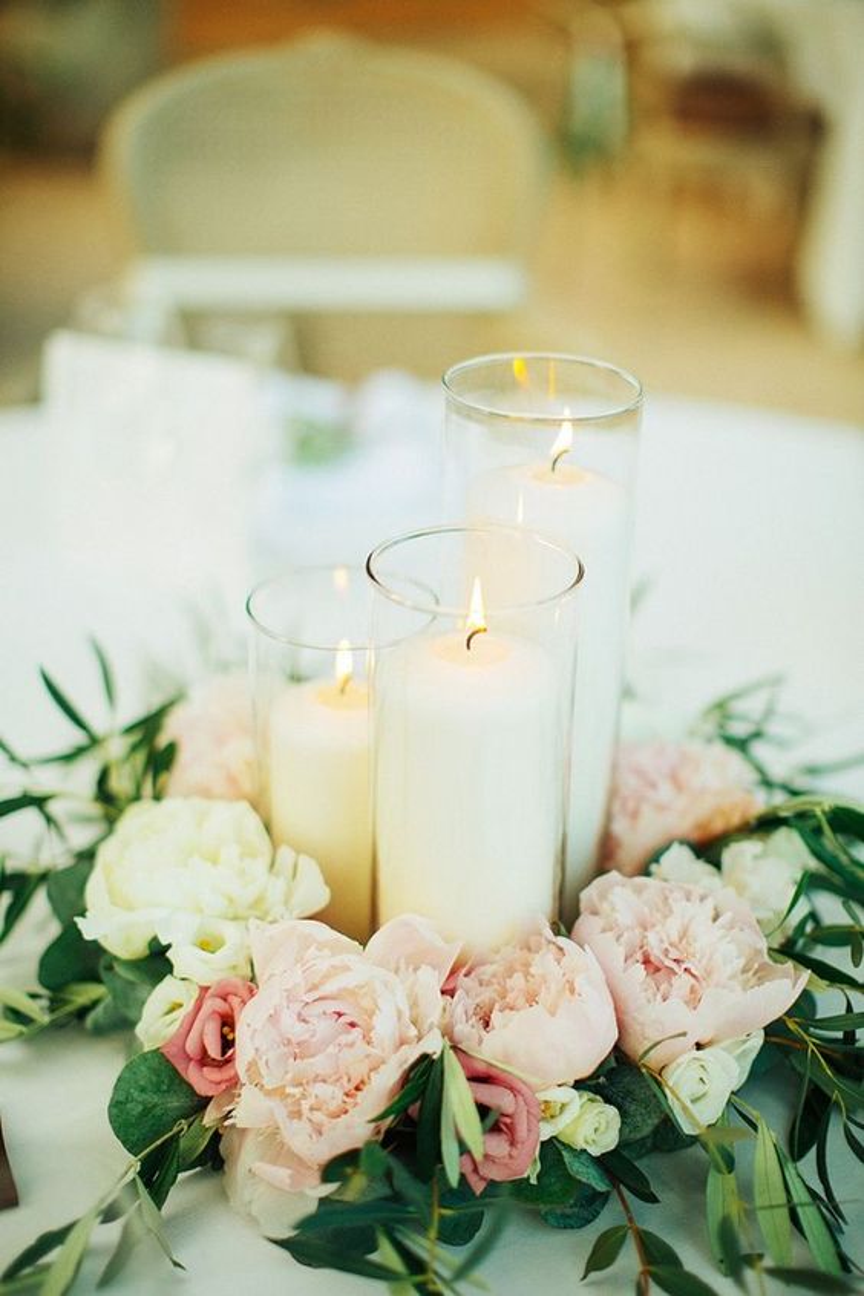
the tall glass cylinder vase located at column 573, row 501 or the white pillar candle located at column 601, row 621 larger	the tall glass cylinder vase
estimated width of the tall glass cylinder vase located at column 573, row 501	8.4 cm
length of the blush pink peony located at column 331, row 1037	11.9 cm
width of the blurred chair located at column 331, row 199 in scene	50.7 cm
the blush pink peony located at column 331, row 1037 vs the blurred chair located at column 331, row 199 farther	the blurred chair
